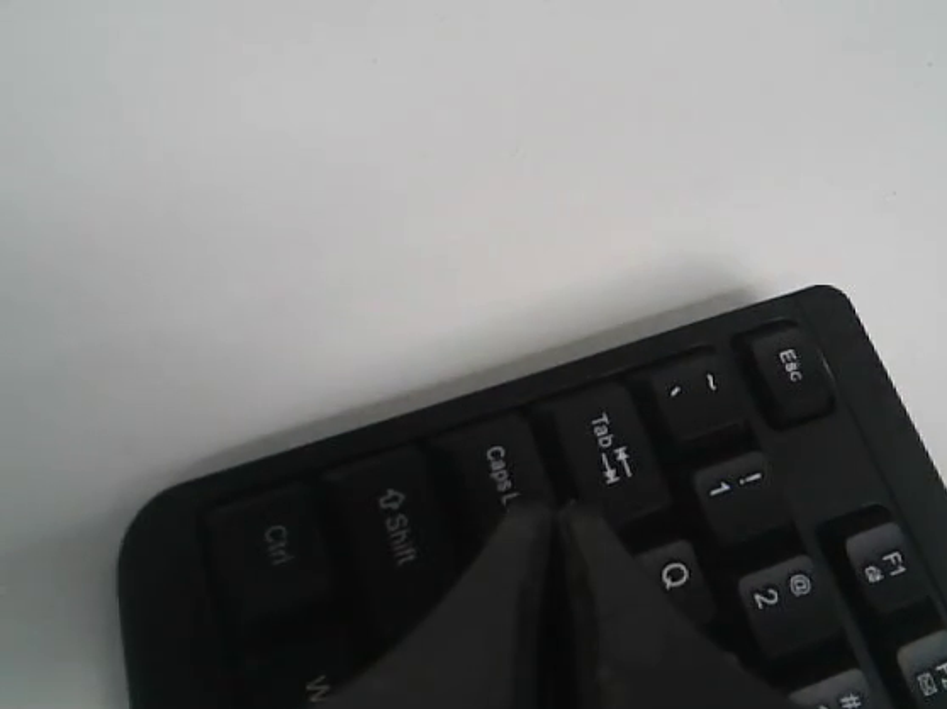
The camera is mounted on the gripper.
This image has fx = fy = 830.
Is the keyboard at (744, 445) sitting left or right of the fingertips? right
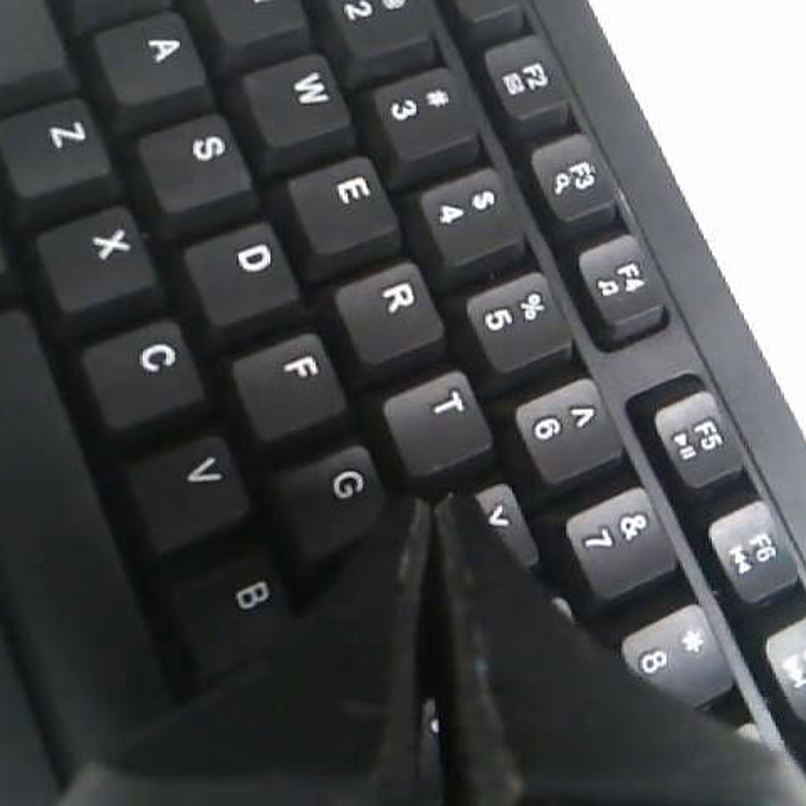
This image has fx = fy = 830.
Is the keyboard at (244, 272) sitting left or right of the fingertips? left
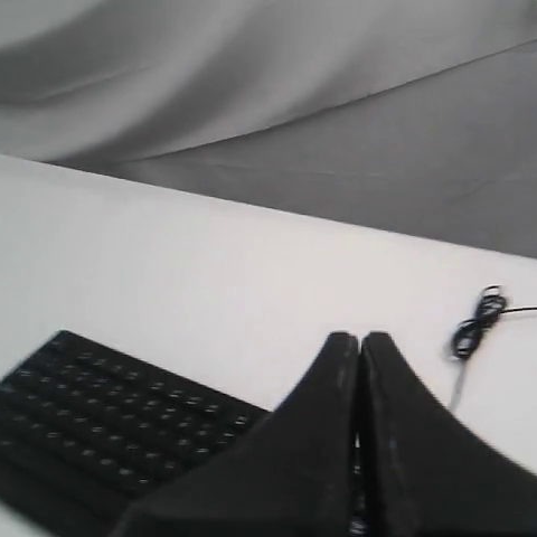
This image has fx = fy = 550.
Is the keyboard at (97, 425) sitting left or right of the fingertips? left
